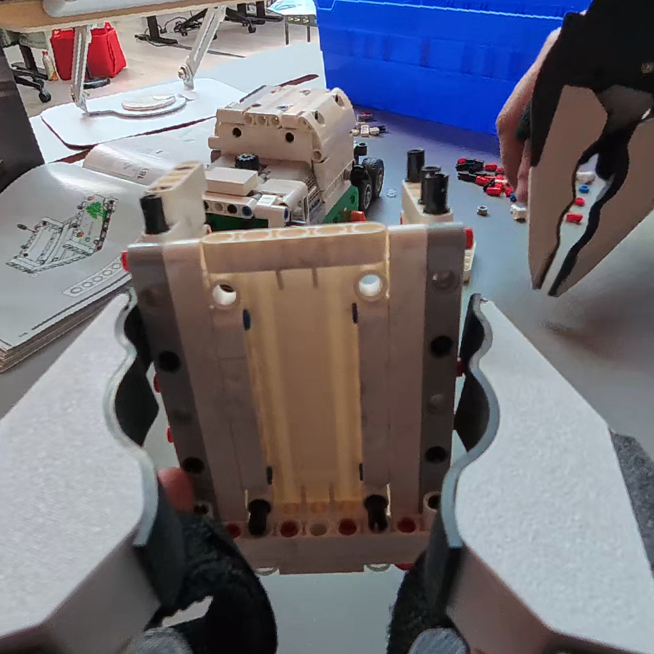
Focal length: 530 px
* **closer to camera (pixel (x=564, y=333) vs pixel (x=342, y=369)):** pixel (x=342, y=369)
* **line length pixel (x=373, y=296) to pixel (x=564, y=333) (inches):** 8.4
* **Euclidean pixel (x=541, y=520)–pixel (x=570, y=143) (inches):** 10.0
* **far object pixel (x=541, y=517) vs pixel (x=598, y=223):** pixel (x=598, y=223)
